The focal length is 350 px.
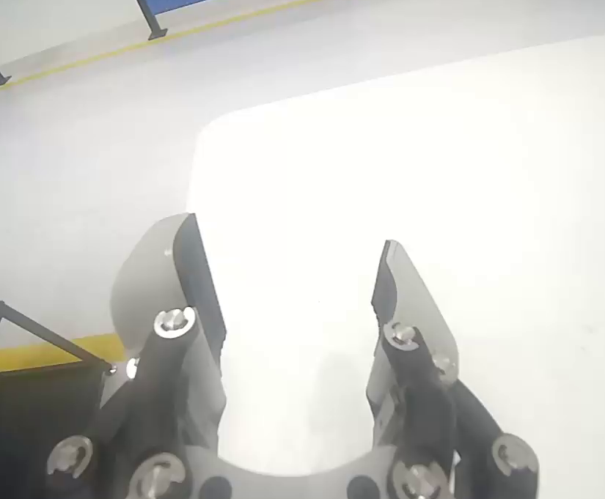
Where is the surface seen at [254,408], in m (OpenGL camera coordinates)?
(-0.032, -0.108, -0.236)

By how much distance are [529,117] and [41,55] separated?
3628 millimetres

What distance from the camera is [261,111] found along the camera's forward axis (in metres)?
0.45

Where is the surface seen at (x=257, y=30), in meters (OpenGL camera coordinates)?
(-0.298, 1.460, -2.309)

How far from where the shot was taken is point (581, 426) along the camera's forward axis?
195 millimetres

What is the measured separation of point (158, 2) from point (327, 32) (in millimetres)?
1369

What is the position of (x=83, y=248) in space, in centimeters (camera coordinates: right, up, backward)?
(-89.0, 0.6, -139.4)

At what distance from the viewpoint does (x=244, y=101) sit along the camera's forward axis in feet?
5.93

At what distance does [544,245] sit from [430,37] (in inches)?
79.01

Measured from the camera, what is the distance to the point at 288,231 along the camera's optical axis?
0.33 meters

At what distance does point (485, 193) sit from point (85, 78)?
2.93 m

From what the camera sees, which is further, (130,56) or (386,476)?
(130,56)

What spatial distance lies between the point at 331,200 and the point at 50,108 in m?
2.70

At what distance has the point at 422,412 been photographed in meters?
0.08

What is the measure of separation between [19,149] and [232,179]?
2.34 metres

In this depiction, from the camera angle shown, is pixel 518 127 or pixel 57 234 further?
pixel 57 234

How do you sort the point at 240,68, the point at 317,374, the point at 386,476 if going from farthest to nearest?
the point at 240,68
the point at 317,374
the point at 386,476

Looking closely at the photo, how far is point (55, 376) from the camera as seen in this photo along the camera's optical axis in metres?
0.99

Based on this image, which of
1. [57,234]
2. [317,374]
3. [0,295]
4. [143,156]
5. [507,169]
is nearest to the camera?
[317,374]

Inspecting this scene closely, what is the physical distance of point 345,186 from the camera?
345 mm

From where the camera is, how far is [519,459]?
7.2 cm

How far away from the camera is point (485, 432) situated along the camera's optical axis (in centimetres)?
7.8

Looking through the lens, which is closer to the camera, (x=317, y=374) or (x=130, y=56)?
(x=317, y=374)
